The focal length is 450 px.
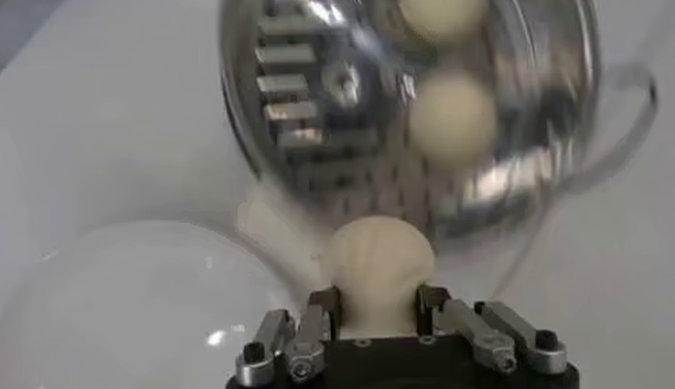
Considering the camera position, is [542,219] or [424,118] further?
[542,219]

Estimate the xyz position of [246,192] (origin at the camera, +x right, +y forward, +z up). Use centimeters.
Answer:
(-10.4, 51.6, 0.2)

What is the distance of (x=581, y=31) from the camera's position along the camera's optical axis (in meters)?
0.342

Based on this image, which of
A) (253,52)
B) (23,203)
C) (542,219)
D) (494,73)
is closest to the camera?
(253,52)

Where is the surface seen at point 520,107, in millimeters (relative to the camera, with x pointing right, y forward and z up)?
(157, 374, 75)

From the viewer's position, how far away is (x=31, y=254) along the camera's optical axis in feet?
1.501

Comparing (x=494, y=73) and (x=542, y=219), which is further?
(x=542, y=219)

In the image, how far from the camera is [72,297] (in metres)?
0.464

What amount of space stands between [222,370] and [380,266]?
14.05 inches

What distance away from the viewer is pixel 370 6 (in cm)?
35.8

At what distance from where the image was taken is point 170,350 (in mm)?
494

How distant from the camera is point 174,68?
1.611 ft

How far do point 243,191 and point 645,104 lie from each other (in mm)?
560

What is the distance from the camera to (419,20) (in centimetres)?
34.6

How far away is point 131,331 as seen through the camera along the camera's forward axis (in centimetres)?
48.2

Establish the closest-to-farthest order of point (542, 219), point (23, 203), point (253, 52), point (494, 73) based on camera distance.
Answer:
point (253, 52), point (494, 73), point (23, 203), point (542, 219)

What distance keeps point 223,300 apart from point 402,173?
26.1cm

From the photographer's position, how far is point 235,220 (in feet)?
1.677

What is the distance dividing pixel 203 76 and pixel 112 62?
0.091m

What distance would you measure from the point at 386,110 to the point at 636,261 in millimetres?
477

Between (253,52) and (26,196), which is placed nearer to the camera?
(253,52)

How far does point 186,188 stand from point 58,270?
0.484 ft

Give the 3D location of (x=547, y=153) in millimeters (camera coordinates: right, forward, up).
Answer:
(176, 366, 35)
